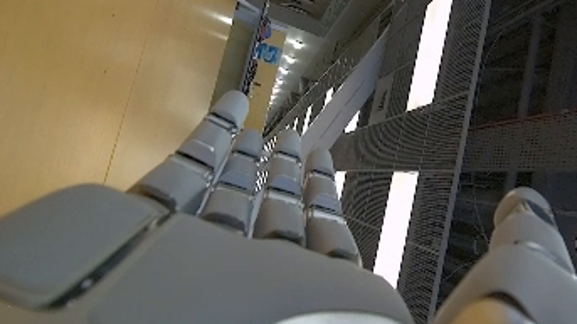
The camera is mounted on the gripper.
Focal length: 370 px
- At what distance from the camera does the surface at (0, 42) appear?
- ~10.2 in
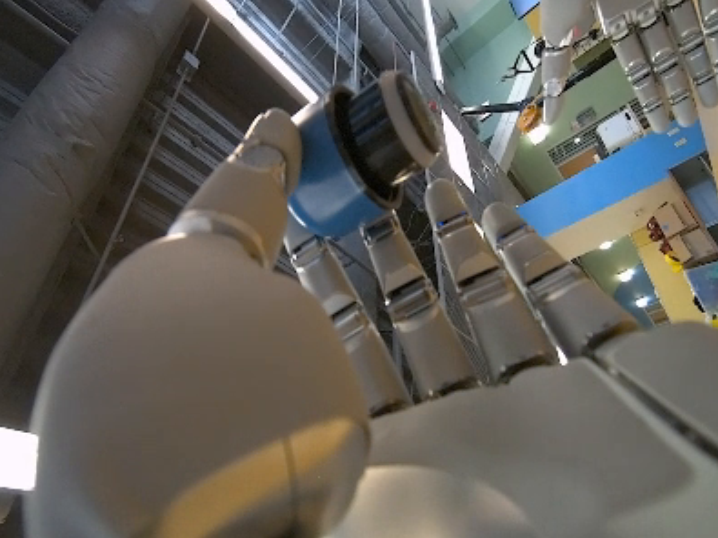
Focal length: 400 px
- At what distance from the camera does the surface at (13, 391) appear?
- ~81.3 in
